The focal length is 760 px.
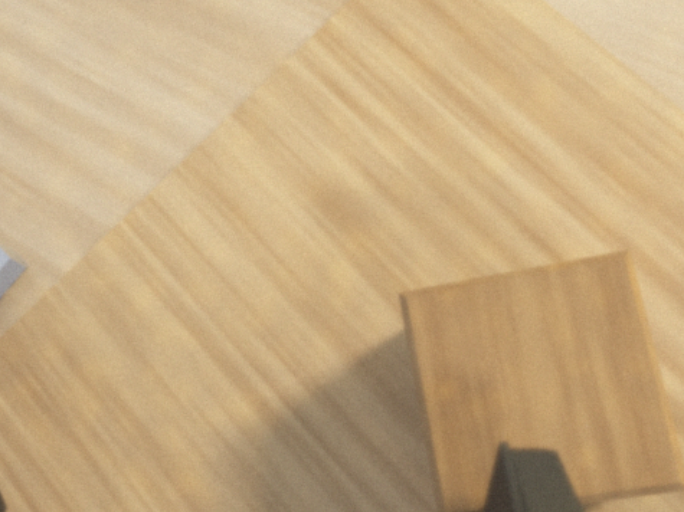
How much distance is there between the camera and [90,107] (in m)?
0.186

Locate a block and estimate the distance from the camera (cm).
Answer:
(542,381), 11.8 cm

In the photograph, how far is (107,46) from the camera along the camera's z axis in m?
0.189

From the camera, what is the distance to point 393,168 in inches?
6.61

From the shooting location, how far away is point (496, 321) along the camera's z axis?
121 millimetres

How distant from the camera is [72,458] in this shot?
0.166 m

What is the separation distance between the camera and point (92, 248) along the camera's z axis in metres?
0.176

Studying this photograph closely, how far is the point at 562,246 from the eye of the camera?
0.158 metres

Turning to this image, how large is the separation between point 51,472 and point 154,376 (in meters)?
0.032

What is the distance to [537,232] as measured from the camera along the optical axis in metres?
0.159

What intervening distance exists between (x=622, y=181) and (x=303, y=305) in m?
0.071

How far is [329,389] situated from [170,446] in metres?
0.037

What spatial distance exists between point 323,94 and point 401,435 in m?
0.078

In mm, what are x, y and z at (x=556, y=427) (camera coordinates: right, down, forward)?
(32, 26, 116)

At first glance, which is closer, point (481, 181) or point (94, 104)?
point (481, 181)

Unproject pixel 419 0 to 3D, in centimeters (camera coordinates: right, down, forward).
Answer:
(1.8, -5.8, 17.5)
